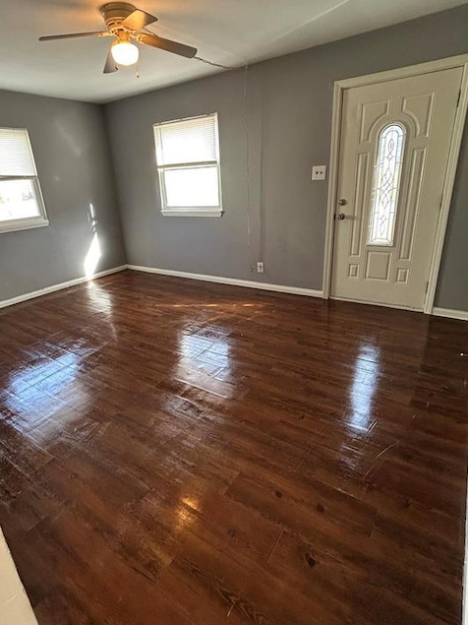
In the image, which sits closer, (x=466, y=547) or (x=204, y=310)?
(x=466, y=547)

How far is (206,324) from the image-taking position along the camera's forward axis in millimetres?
3315

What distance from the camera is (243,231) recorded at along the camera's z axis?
4.13m

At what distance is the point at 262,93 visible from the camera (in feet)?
11.3

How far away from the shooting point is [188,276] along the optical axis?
15.8ft

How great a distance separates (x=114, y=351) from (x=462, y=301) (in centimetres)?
312

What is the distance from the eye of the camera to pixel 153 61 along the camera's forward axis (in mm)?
3088

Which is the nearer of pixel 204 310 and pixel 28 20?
pixel 28 20

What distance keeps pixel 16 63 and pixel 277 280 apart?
3.32 meters

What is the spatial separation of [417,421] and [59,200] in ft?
15.3

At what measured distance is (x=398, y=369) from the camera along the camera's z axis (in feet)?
8.13

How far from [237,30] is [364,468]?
3.16 metres

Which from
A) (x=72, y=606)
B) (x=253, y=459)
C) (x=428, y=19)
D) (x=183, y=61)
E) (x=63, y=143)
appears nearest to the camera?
(x=72, y=606)

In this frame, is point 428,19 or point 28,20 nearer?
point 28,20

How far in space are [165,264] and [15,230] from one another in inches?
78.2

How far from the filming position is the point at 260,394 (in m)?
2.26

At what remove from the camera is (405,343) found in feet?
9.20

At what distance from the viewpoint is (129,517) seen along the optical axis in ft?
4.87

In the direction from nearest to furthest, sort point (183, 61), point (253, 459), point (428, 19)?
point (253, 459) < point (428, 19) < point (183, 61)

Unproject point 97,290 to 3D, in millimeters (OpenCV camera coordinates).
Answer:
(-1881, -304, 4511)

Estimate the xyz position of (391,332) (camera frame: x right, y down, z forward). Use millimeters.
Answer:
(1356, 163, 3014)

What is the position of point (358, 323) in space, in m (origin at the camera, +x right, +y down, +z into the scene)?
(1.14, 0.09, 3.21)

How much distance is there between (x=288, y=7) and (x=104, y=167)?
3455mm
